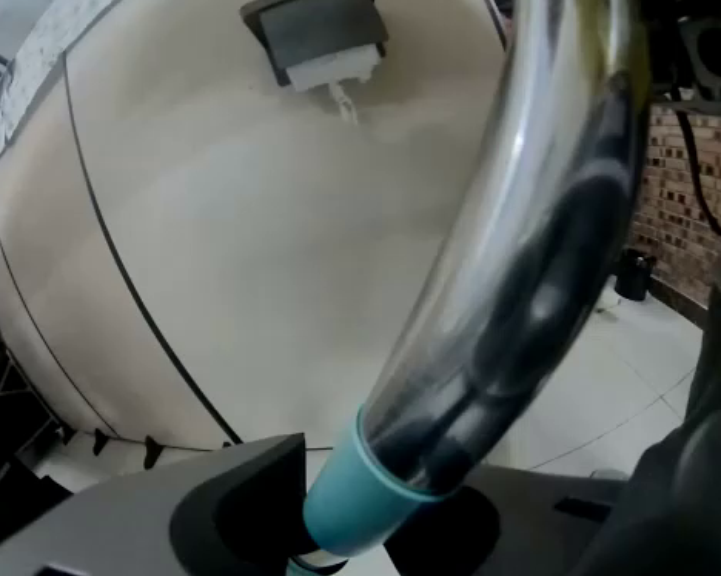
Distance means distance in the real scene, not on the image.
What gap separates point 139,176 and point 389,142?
0.46 metres

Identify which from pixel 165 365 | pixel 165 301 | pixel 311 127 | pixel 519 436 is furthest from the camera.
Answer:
pixel 519 436

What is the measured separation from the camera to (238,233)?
14.80 inches

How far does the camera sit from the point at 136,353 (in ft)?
1.54

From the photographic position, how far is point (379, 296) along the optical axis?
16.75 inches

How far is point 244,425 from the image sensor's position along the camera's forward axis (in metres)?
0.57

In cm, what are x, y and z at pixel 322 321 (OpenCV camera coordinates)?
(-7.3, 6.4, 44.3)

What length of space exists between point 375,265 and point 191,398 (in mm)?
640

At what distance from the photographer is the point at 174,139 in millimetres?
305

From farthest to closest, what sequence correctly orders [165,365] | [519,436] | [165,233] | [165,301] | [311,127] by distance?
[519,436] → [165,365] → [165,301] → [165,233] → [311,127]

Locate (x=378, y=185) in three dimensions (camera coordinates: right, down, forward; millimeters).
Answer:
(29, -161, 358)

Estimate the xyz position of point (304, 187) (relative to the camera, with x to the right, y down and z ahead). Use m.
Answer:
(-0.087, -0.163, 0.355)

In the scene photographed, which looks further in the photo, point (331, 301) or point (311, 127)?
point (331, 301)

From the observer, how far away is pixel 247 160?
33.4cm

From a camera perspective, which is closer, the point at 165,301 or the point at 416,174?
the point at 416,174

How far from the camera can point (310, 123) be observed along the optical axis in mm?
320

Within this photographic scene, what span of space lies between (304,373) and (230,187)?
408 millimetres

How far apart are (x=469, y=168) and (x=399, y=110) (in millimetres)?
139

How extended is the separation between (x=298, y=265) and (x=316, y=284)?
0.05 meters

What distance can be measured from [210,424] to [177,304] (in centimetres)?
43.8

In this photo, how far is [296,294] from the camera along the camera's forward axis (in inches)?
16.61

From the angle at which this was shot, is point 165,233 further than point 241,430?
No

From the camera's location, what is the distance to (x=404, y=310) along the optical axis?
1.429 feet
